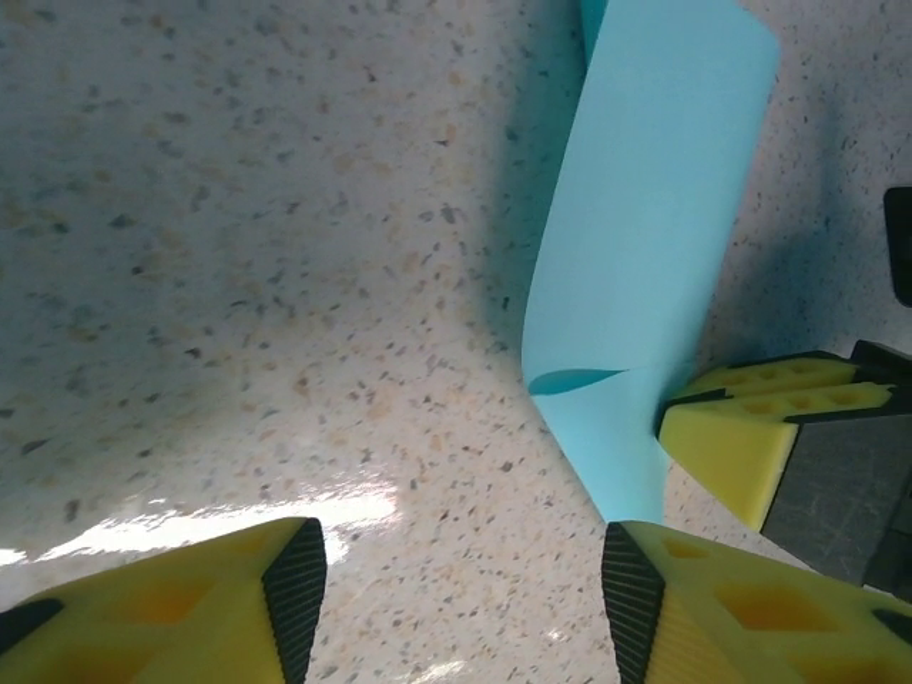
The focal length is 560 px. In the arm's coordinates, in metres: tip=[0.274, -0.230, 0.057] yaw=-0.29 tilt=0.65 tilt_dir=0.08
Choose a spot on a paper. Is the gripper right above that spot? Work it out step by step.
Paper: pixel (681, 71)
Where the gripper would land: (348, 446)
Error right in the picture ~ 0.093 m
Error up in the picture ~ 0.089 m
Picture right, in the arm's axes = (cos(yaw), sin(yaw)) = (cos(-0.29), sin(-0.29)) = (0.958, -0.286)
Picture up, in the arm's axes = (-sin(yaw), cos(yaw)) = (0.286, 0.958)
Move = error right * picture right + error up * picture up = 0.093 * (0.958, -0.286) + 0.089 * (0.286, 0.958) = (0.115, 0.059) m
New position = tip + move = (0.274, -0.230) + (0.115, 0.059) = (0.389, -0.171) m
Distance to move = sqrt(0.115**2 + 0.059**2) = 0.129 m
Lined up (within 0.02 m)? 0.129 >= 0.02, so no
